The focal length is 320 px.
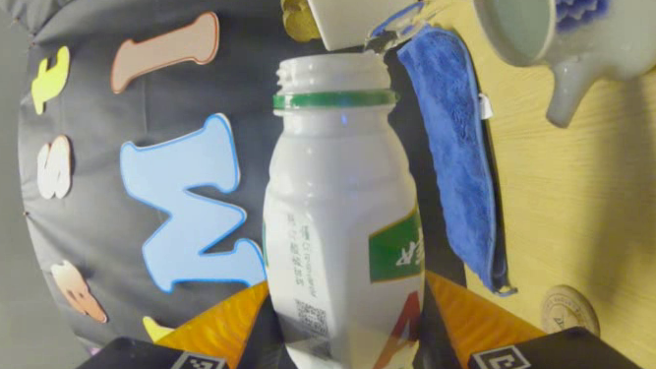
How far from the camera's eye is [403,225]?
0.297 feet

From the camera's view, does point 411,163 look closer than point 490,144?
No

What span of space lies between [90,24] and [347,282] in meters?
1.106

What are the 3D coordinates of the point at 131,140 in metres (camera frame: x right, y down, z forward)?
(-0.454, -0.098, 0.618)

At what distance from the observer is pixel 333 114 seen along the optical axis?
8.5cm

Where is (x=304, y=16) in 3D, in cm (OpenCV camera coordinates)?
(-4.3, -31.6, 45.6)

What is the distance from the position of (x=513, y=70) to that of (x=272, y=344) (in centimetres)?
29.7

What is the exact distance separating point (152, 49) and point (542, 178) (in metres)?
0.813

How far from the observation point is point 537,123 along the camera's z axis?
8.93 inches

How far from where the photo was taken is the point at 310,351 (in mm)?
110

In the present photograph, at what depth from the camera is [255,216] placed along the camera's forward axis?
1.860 feet

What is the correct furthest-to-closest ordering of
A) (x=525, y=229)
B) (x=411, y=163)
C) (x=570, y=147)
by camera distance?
1. (x=411, y=163)
2. (x=525, y=229)
3. (x=570, y=147)

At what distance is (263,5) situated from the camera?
564mm

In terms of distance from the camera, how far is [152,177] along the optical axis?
595mm

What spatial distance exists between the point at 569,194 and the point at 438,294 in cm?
17.7

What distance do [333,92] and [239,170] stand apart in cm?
51.1

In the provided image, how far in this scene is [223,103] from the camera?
577 mm

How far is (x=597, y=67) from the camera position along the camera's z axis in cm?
7.5

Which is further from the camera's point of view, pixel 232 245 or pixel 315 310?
pixel 232 245

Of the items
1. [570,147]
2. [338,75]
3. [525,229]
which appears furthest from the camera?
[525,229]

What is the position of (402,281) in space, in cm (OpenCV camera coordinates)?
(2.3, 3.6, 9.5)

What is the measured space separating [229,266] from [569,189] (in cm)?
56.7

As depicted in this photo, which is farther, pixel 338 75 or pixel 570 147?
pixel 570 147
